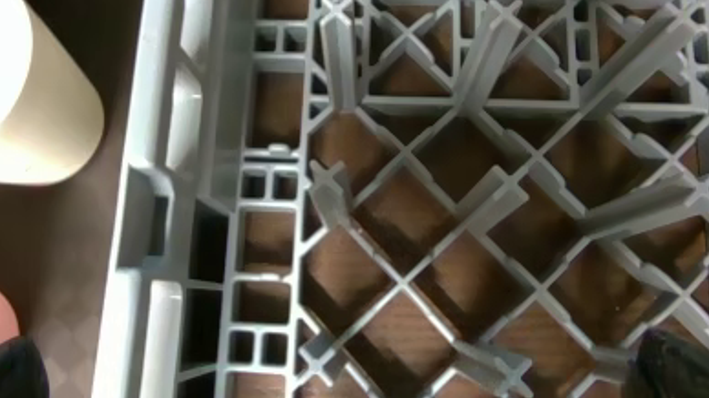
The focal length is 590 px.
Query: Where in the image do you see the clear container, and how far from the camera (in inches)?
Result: Clear container not visible.
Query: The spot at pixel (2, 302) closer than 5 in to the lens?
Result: Nope.
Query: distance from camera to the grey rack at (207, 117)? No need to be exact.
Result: Approximately 8 in.
